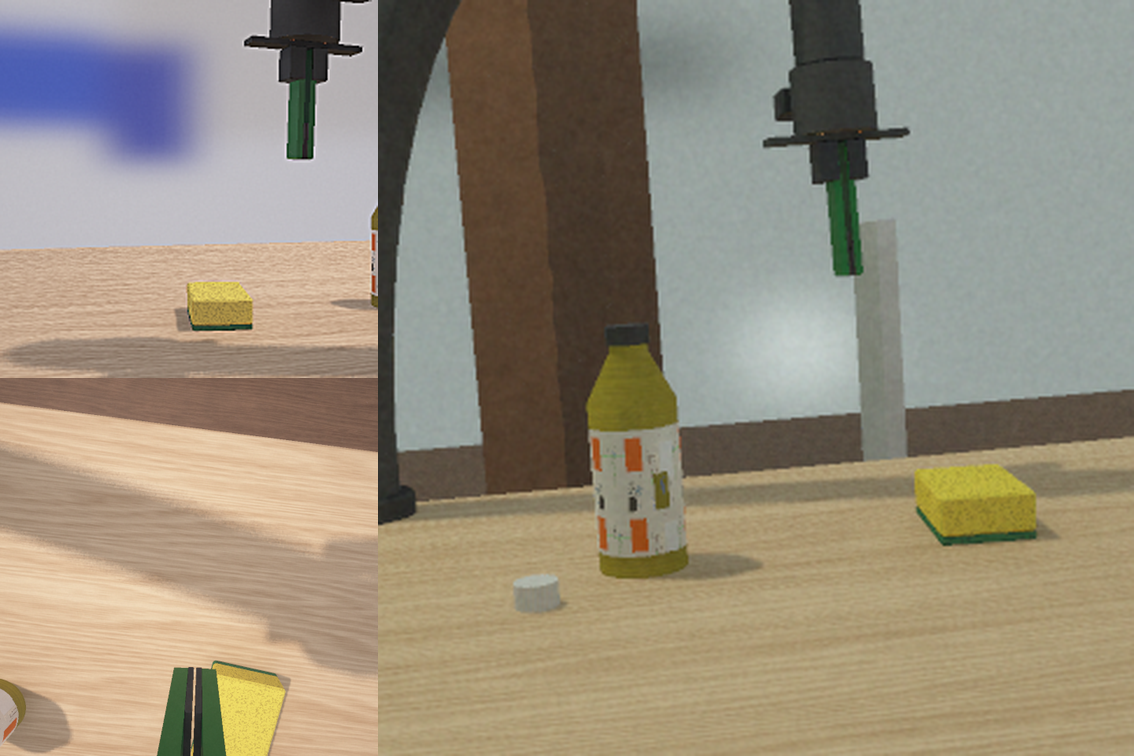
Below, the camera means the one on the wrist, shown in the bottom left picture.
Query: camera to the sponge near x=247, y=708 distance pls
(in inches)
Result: Looks like 12 in.
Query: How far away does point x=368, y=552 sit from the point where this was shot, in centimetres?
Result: Around 32 cm.
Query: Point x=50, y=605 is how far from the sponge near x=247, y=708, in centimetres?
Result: Roughly 22 cm.
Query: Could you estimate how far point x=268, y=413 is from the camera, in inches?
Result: 35 in.
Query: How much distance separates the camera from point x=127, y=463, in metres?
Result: Somewhere near 0.31 m.
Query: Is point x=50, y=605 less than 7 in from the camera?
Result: no
